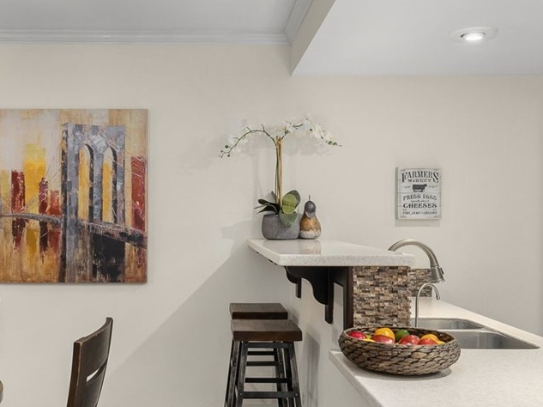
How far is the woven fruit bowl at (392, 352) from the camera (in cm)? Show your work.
Opposite edges: (341, 351), (460, 351)
Real size ≈ 30.1 cm
Size in the image = 460 - 341 = 119 px
Focal length ≈ 670 px
Depth = focal length · real size / size in the image = 670 · 30.1 / 119 = 169.5 cm
